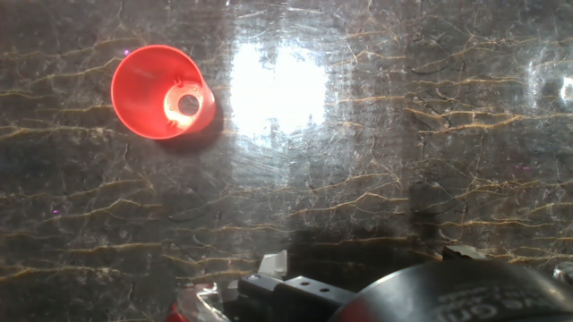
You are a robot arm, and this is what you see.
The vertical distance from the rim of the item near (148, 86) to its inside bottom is 92 millimeters.
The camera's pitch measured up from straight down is 2 deg.
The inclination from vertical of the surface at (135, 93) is 5 deg.
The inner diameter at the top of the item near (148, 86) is 70 millimeters.
